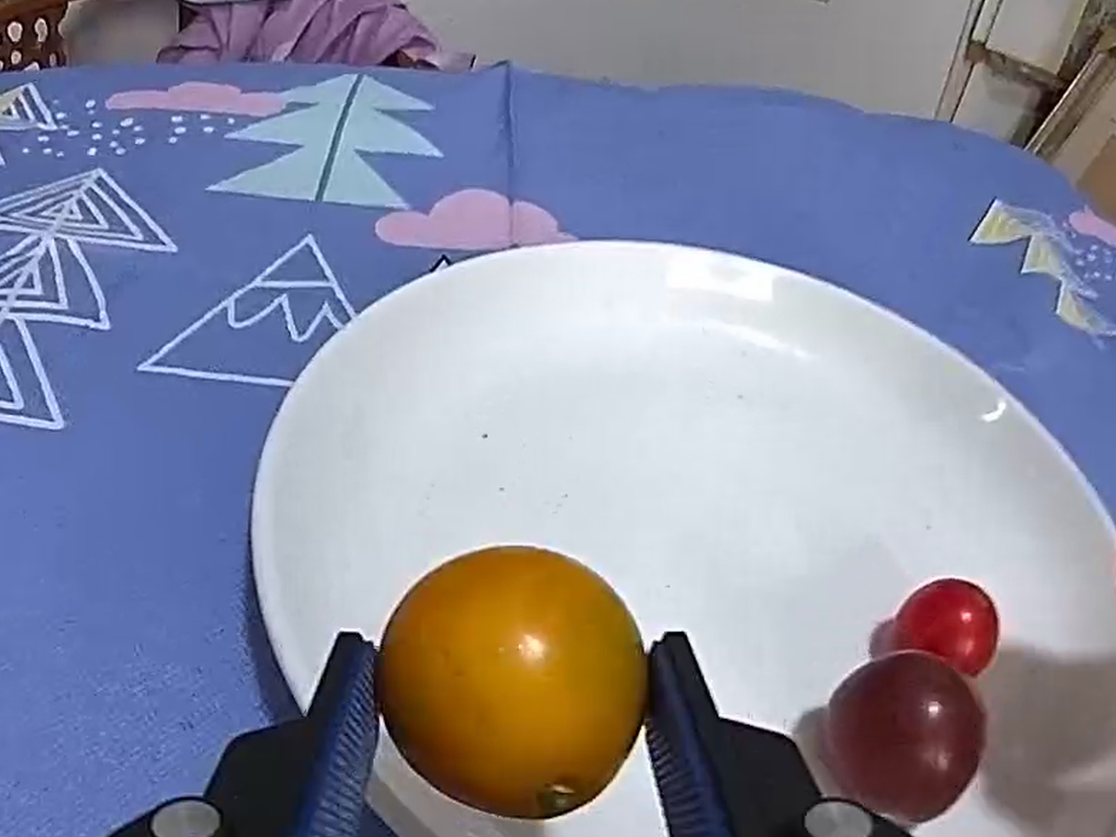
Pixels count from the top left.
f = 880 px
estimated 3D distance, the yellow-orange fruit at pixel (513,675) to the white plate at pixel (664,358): 0.215 m
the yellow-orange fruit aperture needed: 0.035 m
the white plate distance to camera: 0.303 m
